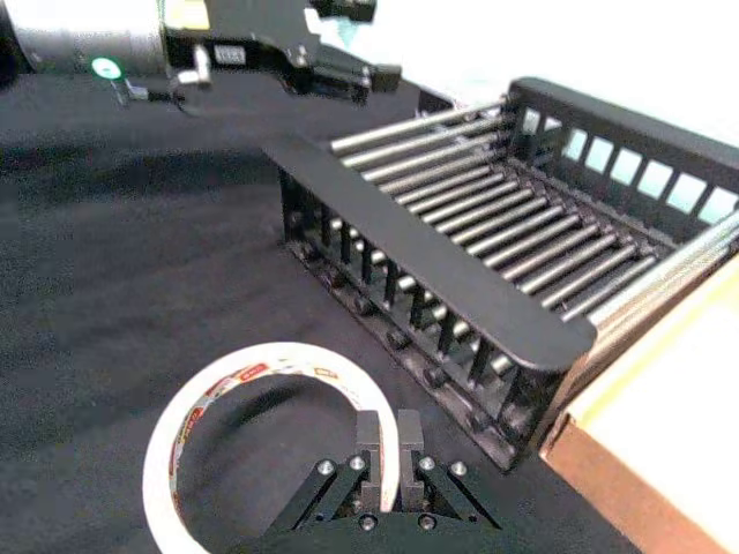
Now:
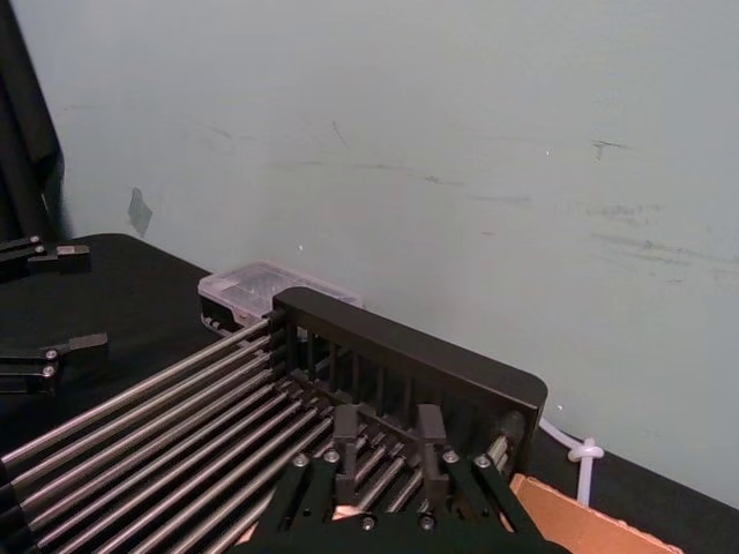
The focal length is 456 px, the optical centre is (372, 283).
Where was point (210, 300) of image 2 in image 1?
[431, 95]
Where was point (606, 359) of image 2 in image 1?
out of view
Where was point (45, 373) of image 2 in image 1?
[364, 84]
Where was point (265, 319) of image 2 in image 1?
[503, 98]
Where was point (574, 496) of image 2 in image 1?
out of view
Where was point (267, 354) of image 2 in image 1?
[495, 135]
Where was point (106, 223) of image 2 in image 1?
hidden
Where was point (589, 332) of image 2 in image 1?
out of view
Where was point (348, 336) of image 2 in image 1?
[587, 118]
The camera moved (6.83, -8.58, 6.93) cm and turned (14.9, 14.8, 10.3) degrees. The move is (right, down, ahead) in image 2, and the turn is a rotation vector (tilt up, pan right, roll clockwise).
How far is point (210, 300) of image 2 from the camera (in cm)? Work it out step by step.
Match in image 1: (431, 95)
Lens distortion: small
Corrected for the turn = (431, 95) rotated by (-14.9, -14.8, -10.3) degrees = (290, 225)
Parallax in x = 290 − 210 = 80 px
Pixels from centre = 290 − 372 = -82 px
Depth = (focal length × move right − pixels from centre × move ahead) / parallax = (456 × 6.83 − (-82) × 6.93) / 80 = (3114.48 − (-568.26)) / 80 = 3682.74 / 80 = 46.0 cm
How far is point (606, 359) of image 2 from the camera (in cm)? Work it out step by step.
Match in image 1: out of view, so can't triangulate
Depth by eye ≈ 33.1 cm
